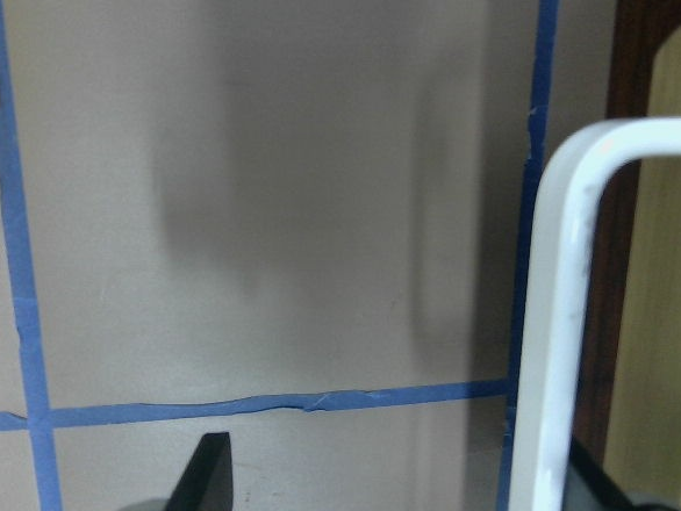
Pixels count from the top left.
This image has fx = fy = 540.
Prompt: Work out whether the spot at 493,430 or the spot at 524,468 is the more distant one.
Response: The spot at 493,430

Prompt: The spot at 465,330 nearer to the lens than the white handle @ 567,322? Write 1 for yes and 0 for no.
Response: 0

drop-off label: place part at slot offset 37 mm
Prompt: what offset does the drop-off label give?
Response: 37 mm

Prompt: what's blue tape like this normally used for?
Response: It's normally used for masking off edges when painting or for marking out areas on a surface.

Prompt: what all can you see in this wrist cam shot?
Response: A grey-beige surface with blue tape lines, a curved white bar, dark gripper tips at the bottom edge, and a dark brown and light tan strip on the right.

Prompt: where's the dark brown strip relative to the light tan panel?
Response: The dark brown strip is right next to the tan panel, along its left side.

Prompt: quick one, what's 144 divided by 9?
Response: 144 divided by 9 is 16.

